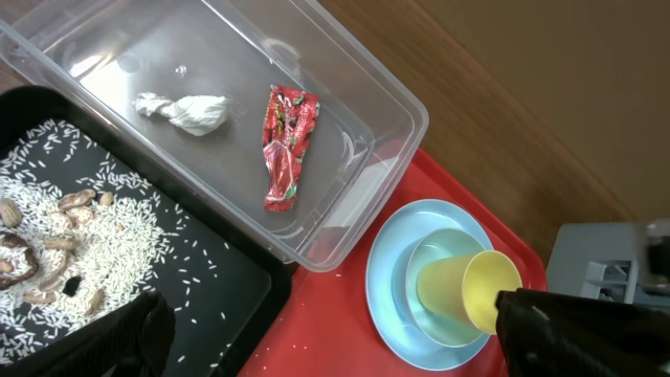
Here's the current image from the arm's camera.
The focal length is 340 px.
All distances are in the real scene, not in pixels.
The straight-line distance between the spot at pixel <495, 38> and the spot at pixel <389, 334> is 44.4 cm.
The spot at pixel <629, 59> has a depth from the camera of 47.0 cm.
The real-world distance between the spot at pixel <629, 59> and the spot at pixel <397, 224> is approximately 41.3 cm.
In this image, the depth of the spot at pixel <289, 51> is roughly 36.7 cm.
In this image, the depth of the spot at pixel <586, 235> is roughly 46.2 cm.
